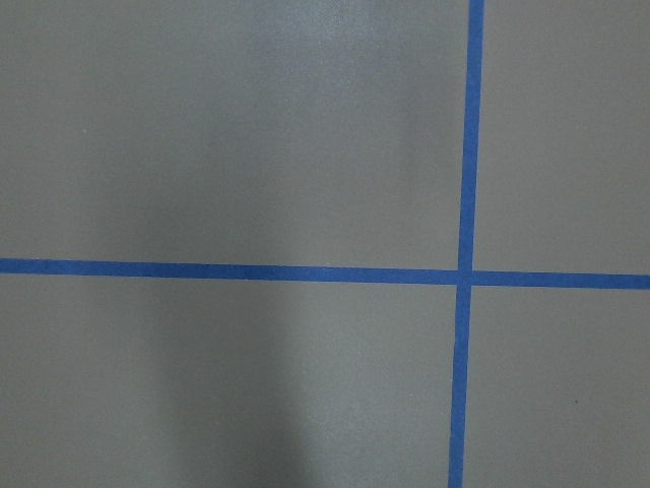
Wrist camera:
point (x=12, y=436) depth value: 32.4 centimeters
point (x=39, y=238) depth (from camera): 31.7 centimeters
camera range to point (x=408, y=337): 32.3 centimeters
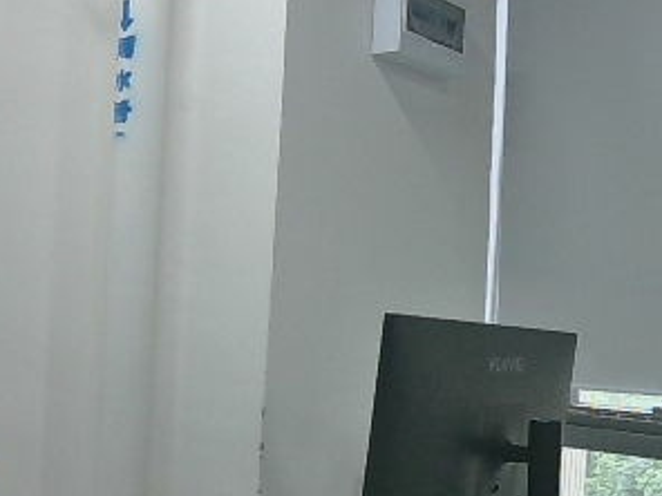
point (x=318, y=10) depth value: 264.2 centimeters
point (x=502, y=414) depth (from camera): 127.7 centimeters
camera range to point (x=443, y=356): 114.6 centimeters
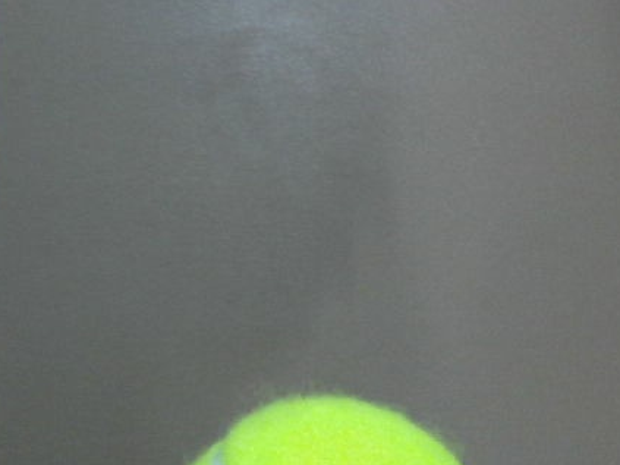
point (x=150, y=346) depth value: 20.3 centimeters
point (x=430, y=310) depth (from camera): 21.8 centimeters
camera range to point (x=295, y=420): 12.6 centimeters
